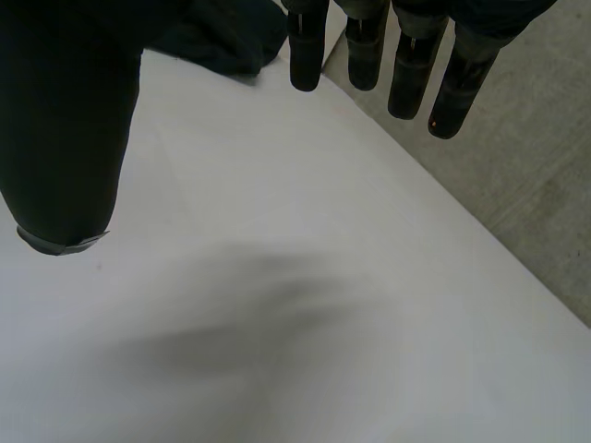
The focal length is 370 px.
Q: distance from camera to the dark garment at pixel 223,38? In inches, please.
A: Somewhere near 20 inches.
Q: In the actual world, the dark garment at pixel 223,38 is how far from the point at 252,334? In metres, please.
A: Somewhere around 0.44 metres.
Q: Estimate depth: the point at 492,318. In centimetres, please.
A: I'd say 37 centimetres.
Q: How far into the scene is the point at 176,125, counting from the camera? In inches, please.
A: I'd say 14 inches.
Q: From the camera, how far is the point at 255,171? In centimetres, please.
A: 35 centimetres.
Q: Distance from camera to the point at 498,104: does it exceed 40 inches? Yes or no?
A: No
